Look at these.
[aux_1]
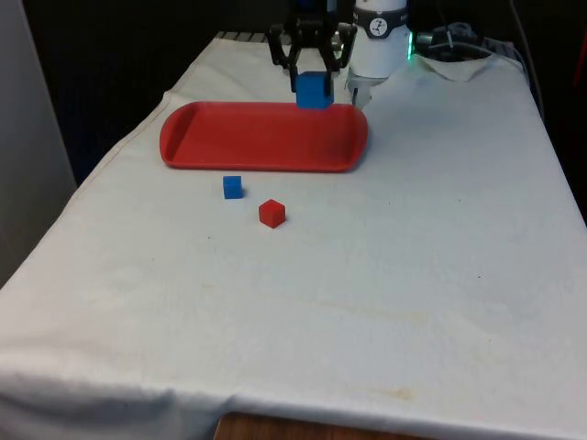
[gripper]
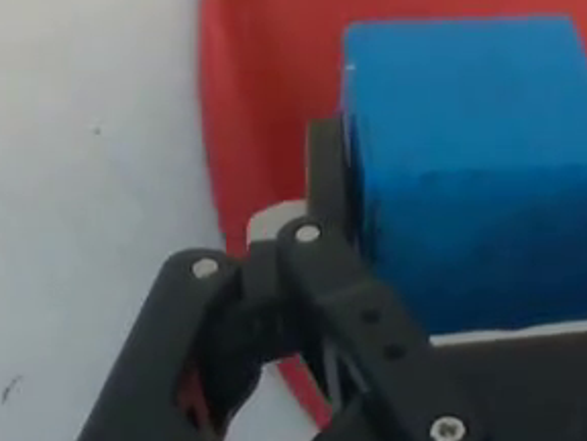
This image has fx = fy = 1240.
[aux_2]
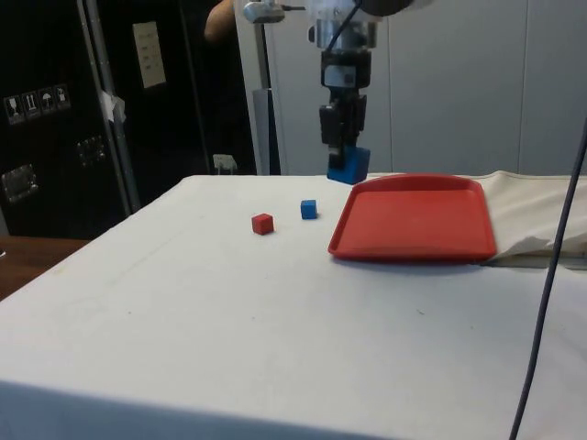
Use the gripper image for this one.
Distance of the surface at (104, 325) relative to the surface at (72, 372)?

approximately 27 mm

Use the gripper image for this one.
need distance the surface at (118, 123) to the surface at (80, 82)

approximately 18 mm

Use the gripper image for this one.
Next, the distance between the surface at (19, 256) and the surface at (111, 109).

approximately 71 mm

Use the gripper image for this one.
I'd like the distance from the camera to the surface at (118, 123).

approximately 419 mm

